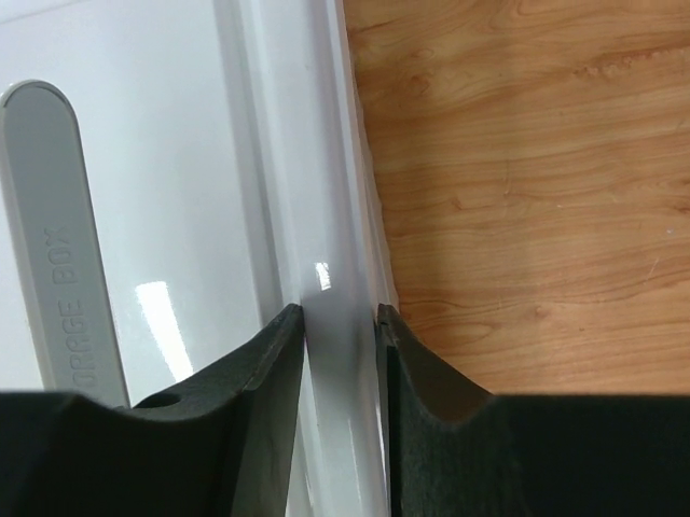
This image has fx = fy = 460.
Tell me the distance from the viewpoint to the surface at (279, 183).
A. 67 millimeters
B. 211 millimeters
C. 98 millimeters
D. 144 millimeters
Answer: D
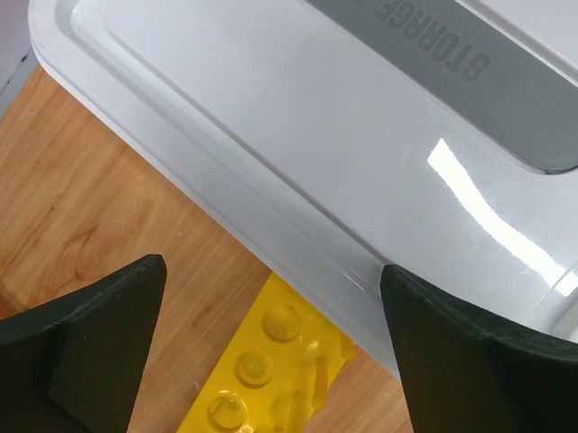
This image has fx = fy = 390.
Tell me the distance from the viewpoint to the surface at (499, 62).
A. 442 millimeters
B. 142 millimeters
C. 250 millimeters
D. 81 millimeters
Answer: B
